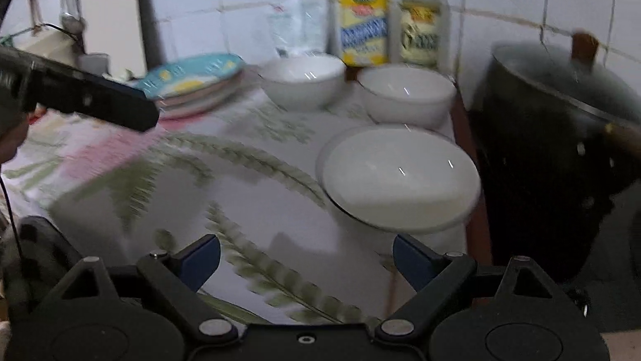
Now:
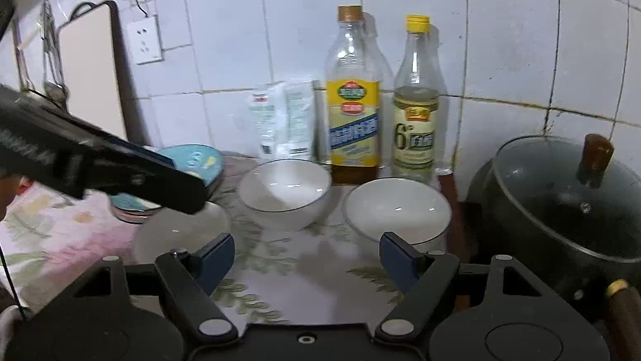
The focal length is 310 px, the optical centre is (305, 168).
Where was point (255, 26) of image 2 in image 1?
out of view
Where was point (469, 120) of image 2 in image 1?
[470, 33]
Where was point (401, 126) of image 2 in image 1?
[407, 26]
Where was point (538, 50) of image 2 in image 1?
out of view
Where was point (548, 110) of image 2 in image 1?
[542, 28]
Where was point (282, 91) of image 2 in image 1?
[298, 2]
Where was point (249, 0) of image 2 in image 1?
out of view
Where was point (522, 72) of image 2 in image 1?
out of view
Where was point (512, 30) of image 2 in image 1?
out of view
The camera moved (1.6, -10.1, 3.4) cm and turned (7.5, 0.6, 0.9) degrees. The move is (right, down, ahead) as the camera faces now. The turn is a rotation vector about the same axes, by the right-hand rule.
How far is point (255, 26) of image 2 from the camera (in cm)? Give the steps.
Match in image 1: out of view, so can't triangulate
Depth by eye ≈ 45.7 cm
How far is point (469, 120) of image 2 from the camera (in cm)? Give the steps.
Match in image 1: (470, 33)
Lens distortion: too large to triangulate
Depth by eye ≈ 42.5 cm
